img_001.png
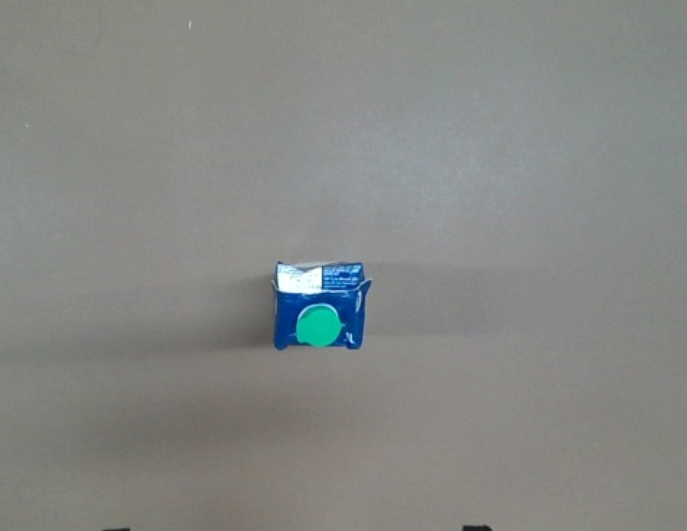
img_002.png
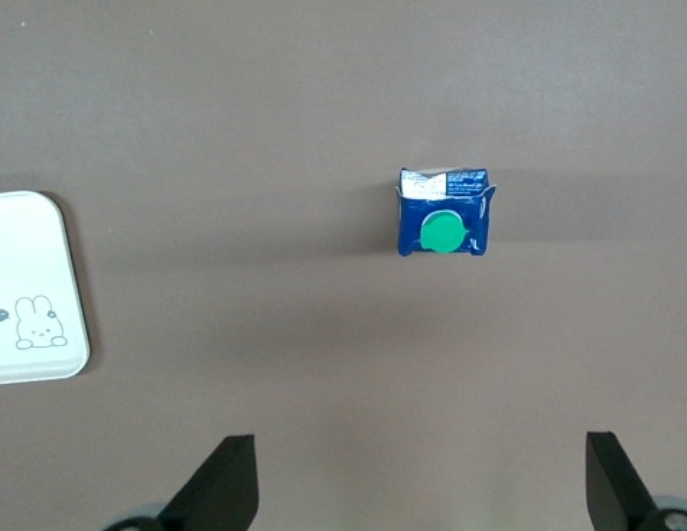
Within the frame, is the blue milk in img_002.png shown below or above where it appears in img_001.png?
above
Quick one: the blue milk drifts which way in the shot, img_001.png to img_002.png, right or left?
right
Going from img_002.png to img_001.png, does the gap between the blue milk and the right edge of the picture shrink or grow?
grow
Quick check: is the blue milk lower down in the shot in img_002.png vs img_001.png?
no
